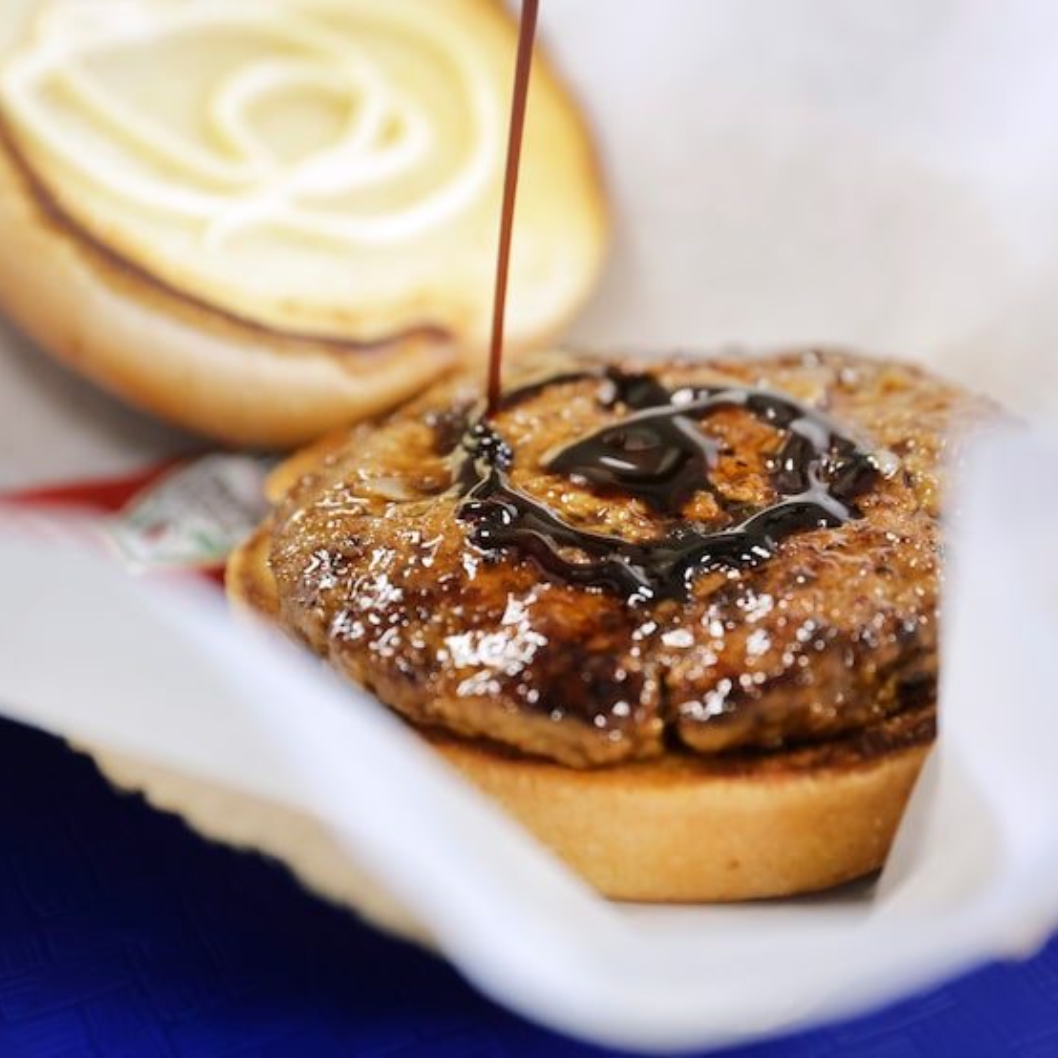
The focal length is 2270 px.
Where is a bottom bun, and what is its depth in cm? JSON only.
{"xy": [686, 799], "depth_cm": 29.4}
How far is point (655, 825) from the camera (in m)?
0.295
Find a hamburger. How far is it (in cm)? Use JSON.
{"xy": [646, 604], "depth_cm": 30.0}
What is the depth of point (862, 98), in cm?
43.3
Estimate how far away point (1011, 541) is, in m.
0.262
